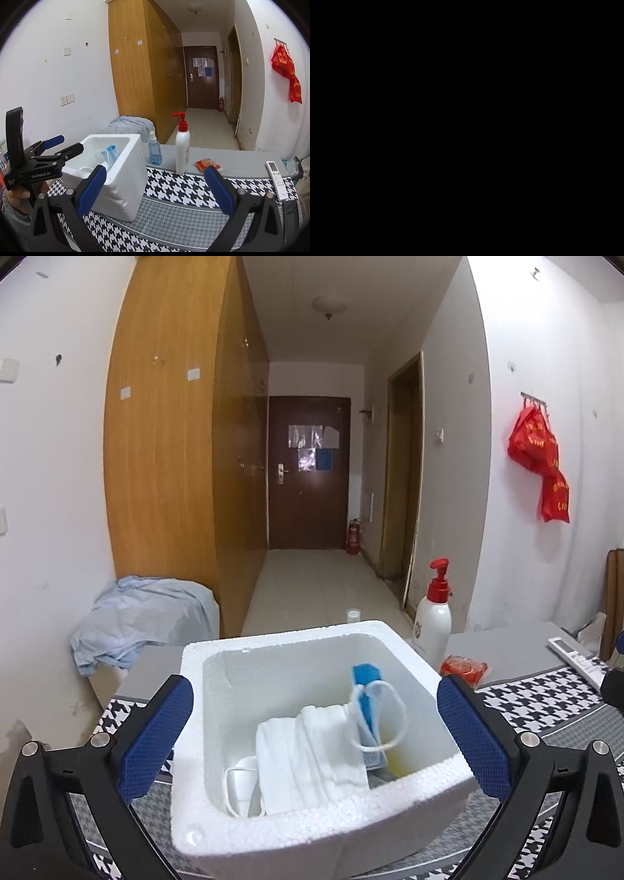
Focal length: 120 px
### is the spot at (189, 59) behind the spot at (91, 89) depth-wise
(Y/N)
Y

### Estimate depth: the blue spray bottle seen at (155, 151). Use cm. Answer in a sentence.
The distance from the camera to the blue spray bottle seen at (155, 151) is 40.9 centimeters.

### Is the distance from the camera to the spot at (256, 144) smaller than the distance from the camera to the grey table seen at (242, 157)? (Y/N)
N

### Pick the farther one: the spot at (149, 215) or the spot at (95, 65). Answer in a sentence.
Depth comparison of the spot at (149, 215) and the spot at (95, 65): the farther is the spot at (95, 65).

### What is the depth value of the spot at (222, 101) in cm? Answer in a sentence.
In this image, the depth of the spot at (222, 101) is roughly 305.7 centimeters.

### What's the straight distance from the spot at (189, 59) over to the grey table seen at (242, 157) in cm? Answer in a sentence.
The actual distance between the spot at (189, 59) and the grey table seen at (242, 157) is close to 360.6 centimeters.

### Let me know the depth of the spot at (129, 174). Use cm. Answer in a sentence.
The spot at (129, 174) has a depth from the camera of 22.4 centimeters.

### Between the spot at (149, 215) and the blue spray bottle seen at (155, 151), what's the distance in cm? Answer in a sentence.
Measured in 3D, the distance from the spot at (149, 215) to the blue spray bottle seen at (155, 151) is 21.7 centimeters.

